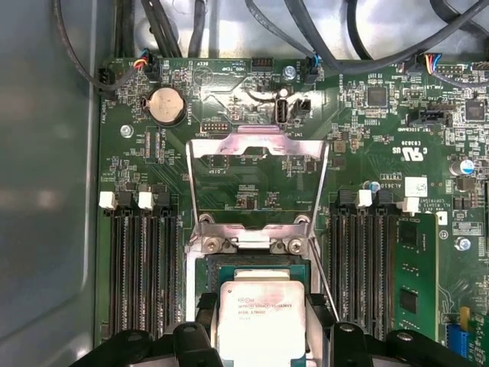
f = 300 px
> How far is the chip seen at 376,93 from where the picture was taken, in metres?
The depth is 0.176 m.
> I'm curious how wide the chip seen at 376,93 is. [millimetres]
Probably around 11 mm.
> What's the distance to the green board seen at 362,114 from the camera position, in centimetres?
The green board seen at 362,114 sits about 17.7 cm away.
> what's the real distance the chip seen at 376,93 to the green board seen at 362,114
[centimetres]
About 1.5 cm, straight-line.
